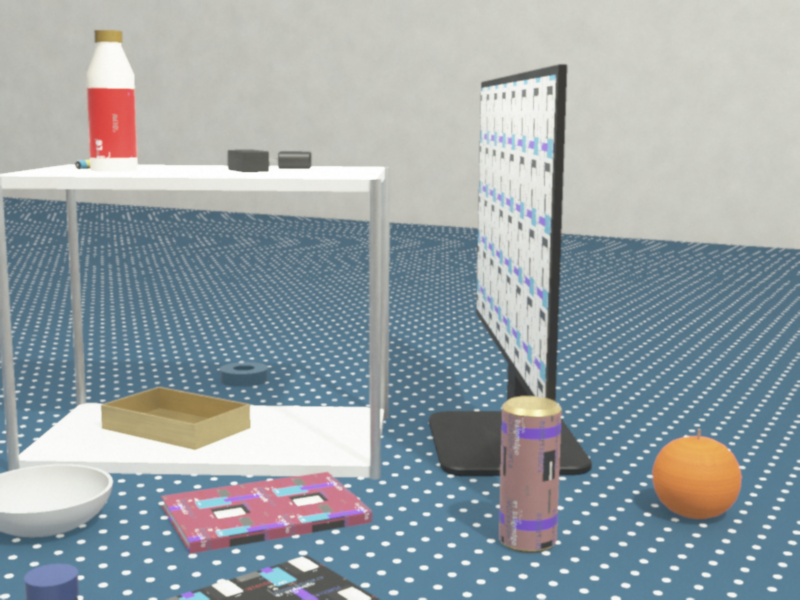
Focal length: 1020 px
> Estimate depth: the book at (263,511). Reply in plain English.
Relative to the camera, the book at (263,511) sits at a depth of 98.9 cm.
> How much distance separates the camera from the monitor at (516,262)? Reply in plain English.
From the lens, the monitor at (516,262) is about 111.4 cm away.
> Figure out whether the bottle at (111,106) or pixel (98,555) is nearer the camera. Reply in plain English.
Comparing pixel (98,555) and the bottle at (111,106), the smaller distance from the camera belongs to pixel (98,555).
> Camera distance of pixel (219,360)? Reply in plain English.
Relative to the camera, pixel (219,360) sits at a depth of 163.5 cm.
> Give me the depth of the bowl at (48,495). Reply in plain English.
The estimated depth of the bowl at (48,495) from the camera is 102.3 cm.
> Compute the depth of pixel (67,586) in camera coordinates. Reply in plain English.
Pixel (67,586) is at a depth of 59.1 cm.
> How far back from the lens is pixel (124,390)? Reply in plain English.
In camera coordinates, pixel (124,390) has a depth of 145.6 cm.
